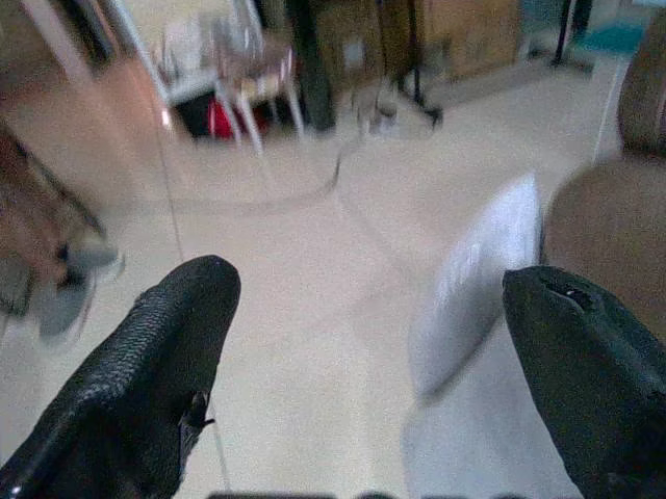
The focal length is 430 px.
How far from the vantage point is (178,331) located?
0.070 meters

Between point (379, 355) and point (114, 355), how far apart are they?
92.0 cm

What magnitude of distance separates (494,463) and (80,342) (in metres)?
1.146

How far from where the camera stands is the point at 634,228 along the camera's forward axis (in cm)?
53.9

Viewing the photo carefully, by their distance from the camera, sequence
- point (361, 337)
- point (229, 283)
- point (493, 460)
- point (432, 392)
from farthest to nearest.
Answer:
point (361, 337) > point (432, 392) > point (493, 460) > point (229, 283)

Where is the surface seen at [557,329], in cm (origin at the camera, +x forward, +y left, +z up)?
(7.8, -4.1, -1.5)

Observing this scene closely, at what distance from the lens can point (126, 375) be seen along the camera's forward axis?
61 mm

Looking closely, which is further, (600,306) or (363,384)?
(363,384)

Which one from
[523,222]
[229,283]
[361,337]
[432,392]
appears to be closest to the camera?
[229,283]

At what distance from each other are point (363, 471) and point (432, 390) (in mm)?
195

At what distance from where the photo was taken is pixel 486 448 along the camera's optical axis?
1.712ft

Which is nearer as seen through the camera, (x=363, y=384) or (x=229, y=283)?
(x=229, y=283)

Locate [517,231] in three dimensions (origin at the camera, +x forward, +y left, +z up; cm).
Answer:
(63.3, -27.1, 2.4)

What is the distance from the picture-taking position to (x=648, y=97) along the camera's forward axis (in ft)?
2.016

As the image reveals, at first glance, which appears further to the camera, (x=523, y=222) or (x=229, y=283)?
(x=523, y=222)

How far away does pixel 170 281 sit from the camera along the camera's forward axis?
87mm

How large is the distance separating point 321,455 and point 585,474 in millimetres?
828

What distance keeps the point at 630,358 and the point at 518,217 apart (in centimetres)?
63.8

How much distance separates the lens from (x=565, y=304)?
0.077 metres

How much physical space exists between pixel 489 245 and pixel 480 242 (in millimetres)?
17

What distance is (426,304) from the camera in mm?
764

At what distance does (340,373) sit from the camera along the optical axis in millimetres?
932

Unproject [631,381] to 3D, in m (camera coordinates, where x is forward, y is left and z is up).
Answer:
(0.062, -0.043, -0.020)
